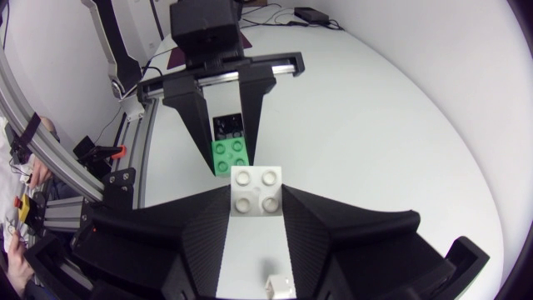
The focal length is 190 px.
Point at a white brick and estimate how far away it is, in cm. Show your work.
Location: (256, 189)
Opposite edges: (256, 166), (256, 216)
Span in the image = 216 - 166 = 50 px
Real span ≈ 3.1 cm
Depth = focal length × real span / span in the image = 190 × 3.1 / 50 = 11.8 cm
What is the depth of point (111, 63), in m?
0.298
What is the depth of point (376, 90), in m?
0.475
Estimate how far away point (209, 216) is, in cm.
6.7
